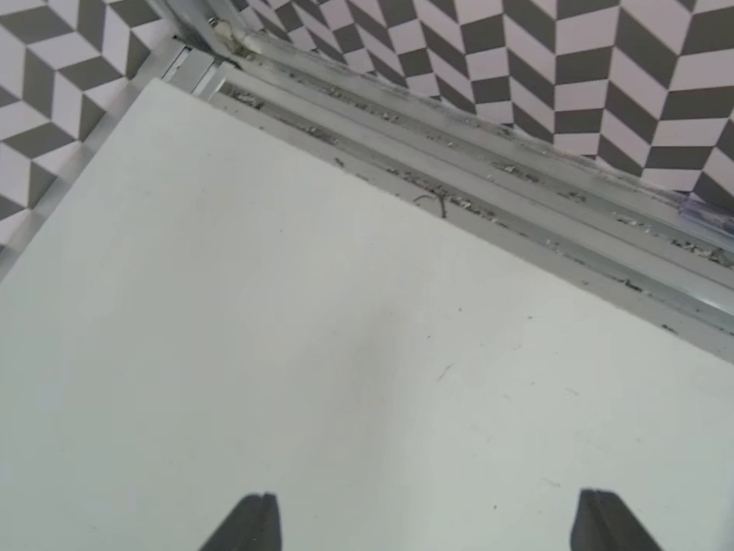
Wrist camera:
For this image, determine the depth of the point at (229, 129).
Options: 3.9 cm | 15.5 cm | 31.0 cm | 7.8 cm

31.0 cm

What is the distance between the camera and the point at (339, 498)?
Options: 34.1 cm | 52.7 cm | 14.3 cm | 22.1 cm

22.1 cm

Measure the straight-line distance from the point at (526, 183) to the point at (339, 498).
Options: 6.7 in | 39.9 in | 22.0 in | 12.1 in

6.7 in

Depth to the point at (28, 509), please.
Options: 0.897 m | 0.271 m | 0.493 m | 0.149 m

0.271 m

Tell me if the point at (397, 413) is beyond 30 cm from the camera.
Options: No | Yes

No

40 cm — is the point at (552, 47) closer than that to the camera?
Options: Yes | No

Yes

